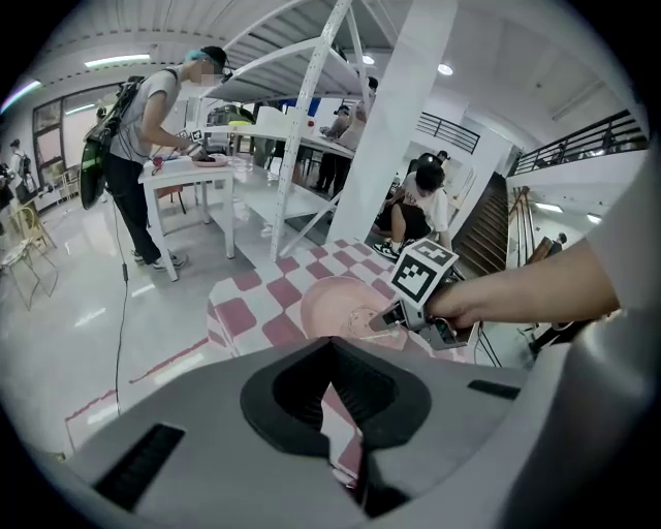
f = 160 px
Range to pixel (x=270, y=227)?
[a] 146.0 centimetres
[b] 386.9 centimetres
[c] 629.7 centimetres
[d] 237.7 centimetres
a
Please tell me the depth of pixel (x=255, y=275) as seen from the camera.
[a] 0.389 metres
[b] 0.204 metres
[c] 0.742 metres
a
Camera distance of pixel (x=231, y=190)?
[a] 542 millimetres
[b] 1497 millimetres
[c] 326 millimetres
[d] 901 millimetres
d
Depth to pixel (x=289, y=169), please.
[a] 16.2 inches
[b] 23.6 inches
b
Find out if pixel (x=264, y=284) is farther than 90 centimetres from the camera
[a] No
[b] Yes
a
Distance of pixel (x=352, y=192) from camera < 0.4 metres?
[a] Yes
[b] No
b
